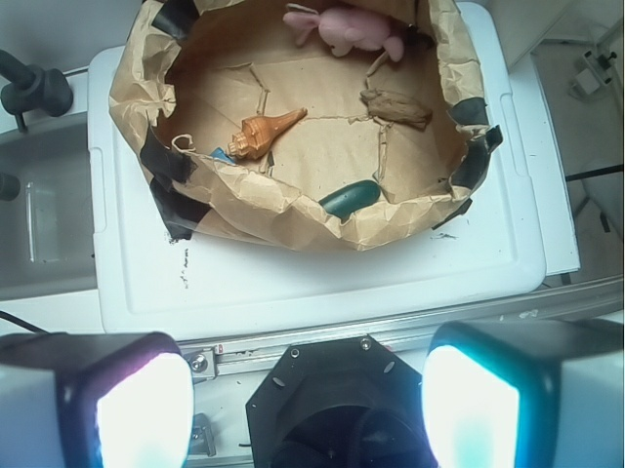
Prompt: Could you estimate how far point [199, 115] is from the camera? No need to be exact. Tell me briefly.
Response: Roughly 0.29 meters from the viewpoint.

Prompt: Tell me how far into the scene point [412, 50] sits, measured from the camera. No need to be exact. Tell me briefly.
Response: 0.27 meters.

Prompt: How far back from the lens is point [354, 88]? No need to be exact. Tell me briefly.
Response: About 0.29 meters.

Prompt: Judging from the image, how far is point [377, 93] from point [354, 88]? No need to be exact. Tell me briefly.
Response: Straight line: 0.02 meters.

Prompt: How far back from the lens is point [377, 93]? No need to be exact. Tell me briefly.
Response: Point [377, 93] sits about 0.28 meters away.

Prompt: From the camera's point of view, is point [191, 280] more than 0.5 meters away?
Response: No.

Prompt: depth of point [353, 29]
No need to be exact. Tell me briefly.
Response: Depth: 0.27 meters.

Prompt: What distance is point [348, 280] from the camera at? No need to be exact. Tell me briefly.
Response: 0.28 meters, roughly.

